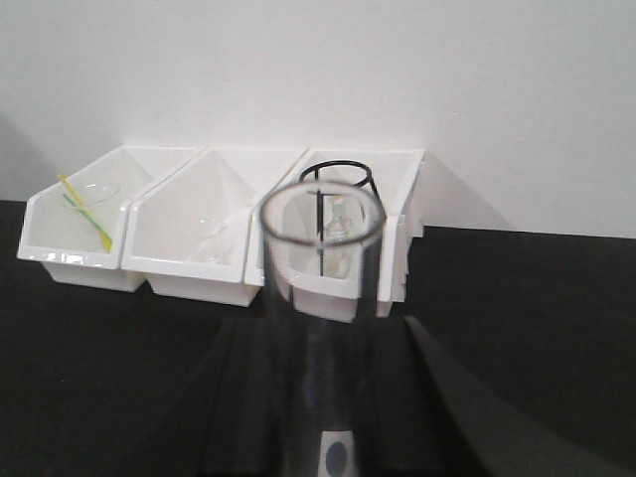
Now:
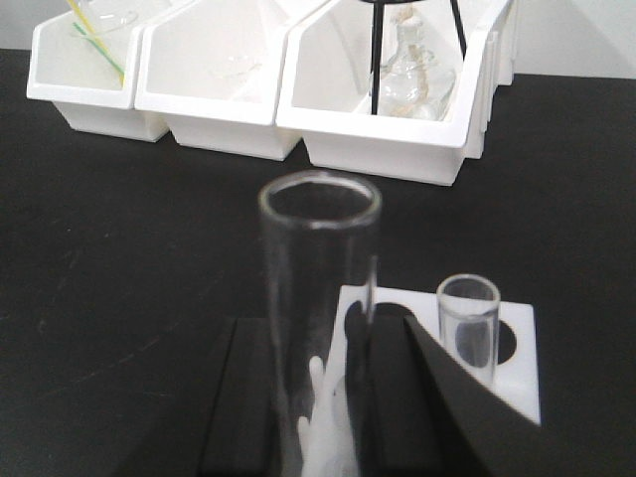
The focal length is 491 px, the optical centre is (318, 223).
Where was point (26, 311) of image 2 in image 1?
[33, 460]
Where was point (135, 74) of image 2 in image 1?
[122, 240]
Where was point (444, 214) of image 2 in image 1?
hidden
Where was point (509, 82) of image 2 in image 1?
[421, 235]
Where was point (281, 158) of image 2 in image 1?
[247, 304]
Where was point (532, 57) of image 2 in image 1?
[436, 214]
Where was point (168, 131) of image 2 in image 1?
[145, 282]
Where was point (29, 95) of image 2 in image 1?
[20, 256]
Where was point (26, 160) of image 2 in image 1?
[13, 314]
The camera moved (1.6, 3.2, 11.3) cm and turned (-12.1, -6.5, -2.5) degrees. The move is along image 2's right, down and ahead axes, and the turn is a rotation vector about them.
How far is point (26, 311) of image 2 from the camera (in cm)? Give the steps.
In image 1: (33, 460)
Lens distortion: small
With the camera's turn undone = (33, 460) rotated by (12.1, 6.5, 2.5) degrees = (113, 324)
Shift in x = 113 - 26 = 87 px
Pixels from centre = 113 - 318 = -205 px
Depth = (focal length × move right - pixels from centre × move ahead) / shift = (491 × 1.6 - (-205) × 11.3) / 87 = (785.6 - (-2316.5)) / 87 = 3102.1 / 87 = 35.7 cm
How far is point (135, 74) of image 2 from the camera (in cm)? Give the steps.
In image 1: (122, 240)
Lens distortion: small
With the camera's turn undone = (122, 240) rotated by (12.1, 6.5, 2.5) degrees = (183, 129)
Shift in y = 129 - 74 = 55 px
Pixels from centre = 129 - 223 = -94 px
Depth = (focal length × move down - pixels from centre × move ahead) / shift = (491 × 3.2 - (-94) × 11.3) / 55 = (1571.2 - (-1062.2)) / 55 = 2633.4 / 55 = 47.9 cm
